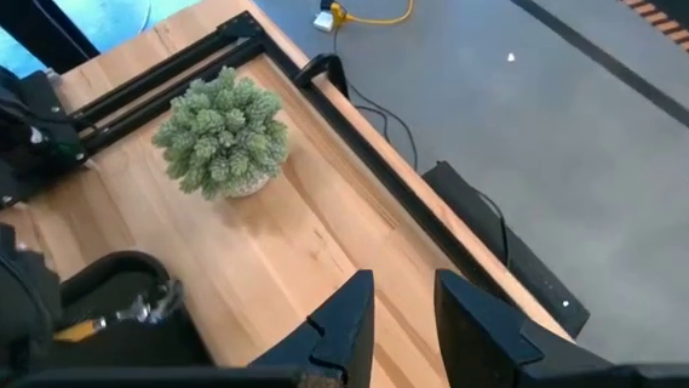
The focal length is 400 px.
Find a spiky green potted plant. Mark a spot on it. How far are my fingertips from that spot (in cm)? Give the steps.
Where the fingertips would meet: pixel (409, 285), depth: about 10.9 cm
Spiky green potted plant: pixel (222, 137), depth: about 42.7 cm
Ahead = object depth - fingertip depth = 42.7 - 10.9 = 31.8 cm
Right of the fingertips: about -17.2 cm
Down from the fingertips: about -10.6 cm
Straight-line distance = sqrt(ahead^2 + right^2 + down^2) = sqrt(31.8^2 + (-17.2)^2 + (-10.6)^2) = 37.7 cm
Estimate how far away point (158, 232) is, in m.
0.52
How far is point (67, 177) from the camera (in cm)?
56.8
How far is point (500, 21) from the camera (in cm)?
176.4
